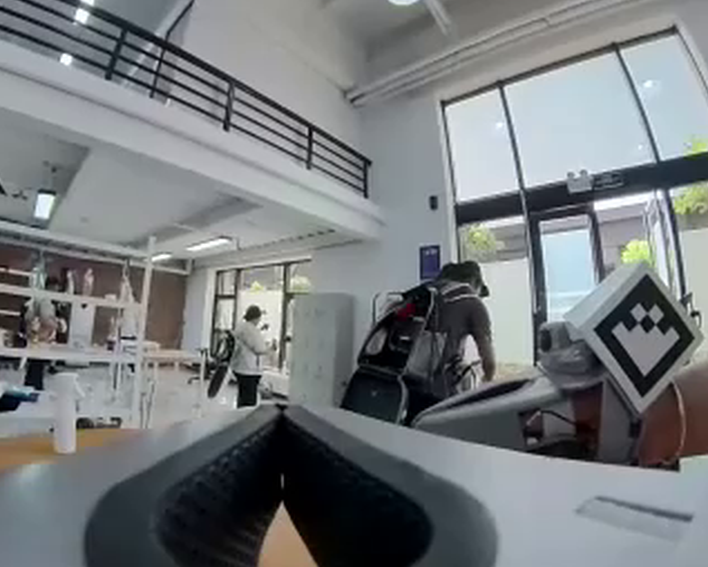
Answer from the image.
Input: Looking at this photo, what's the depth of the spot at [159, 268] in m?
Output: ~5.68 metres.
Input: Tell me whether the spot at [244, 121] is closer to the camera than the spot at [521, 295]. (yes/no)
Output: Yes.
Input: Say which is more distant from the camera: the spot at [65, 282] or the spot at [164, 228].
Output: The spot at [164, 228].
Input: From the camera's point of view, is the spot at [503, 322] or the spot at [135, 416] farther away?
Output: The spot at [503, 322].
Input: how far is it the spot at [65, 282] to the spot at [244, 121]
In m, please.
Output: ~2.59 metres.
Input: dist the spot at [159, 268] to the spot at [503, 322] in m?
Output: ~5.77 metres.
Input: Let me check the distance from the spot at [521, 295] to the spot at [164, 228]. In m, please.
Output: ~5.37 metres.
